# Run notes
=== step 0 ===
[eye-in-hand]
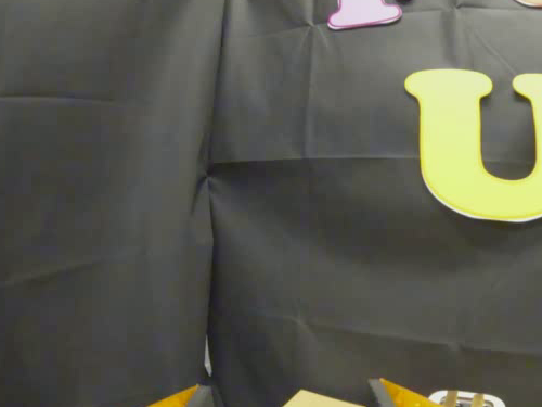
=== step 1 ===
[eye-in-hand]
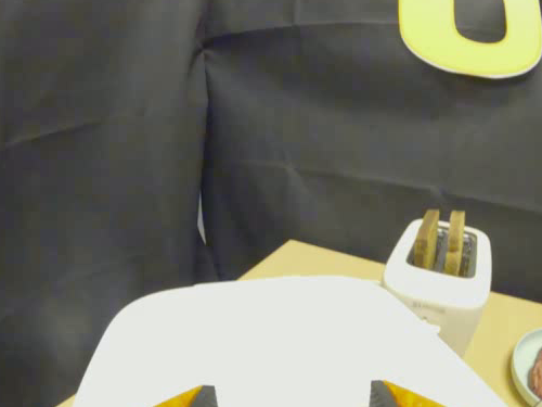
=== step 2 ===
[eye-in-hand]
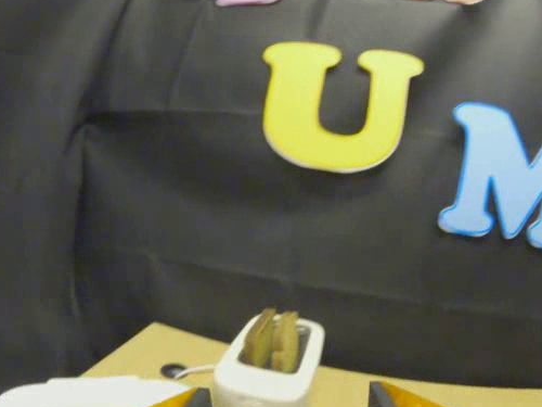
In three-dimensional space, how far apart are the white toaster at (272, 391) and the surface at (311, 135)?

60.3 cm

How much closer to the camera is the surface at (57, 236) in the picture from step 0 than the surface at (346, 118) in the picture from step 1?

16.7 cm

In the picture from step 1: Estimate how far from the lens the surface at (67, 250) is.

71.7 cm

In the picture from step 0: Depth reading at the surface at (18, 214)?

54.9 cm

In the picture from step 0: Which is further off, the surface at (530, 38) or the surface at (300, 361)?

the surface at (300, 361)

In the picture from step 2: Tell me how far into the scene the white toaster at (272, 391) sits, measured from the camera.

40.4 cm

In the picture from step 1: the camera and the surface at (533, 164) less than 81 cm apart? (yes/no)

yes

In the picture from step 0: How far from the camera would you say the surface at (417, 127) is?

66.8 cm

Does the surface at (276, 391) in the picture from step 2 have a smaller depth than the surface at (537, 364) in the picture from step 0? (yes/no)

yes

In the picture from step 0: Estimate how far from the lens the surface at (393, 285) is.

68.4 cm

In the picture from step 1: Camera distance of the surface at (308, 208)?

90.0 cm

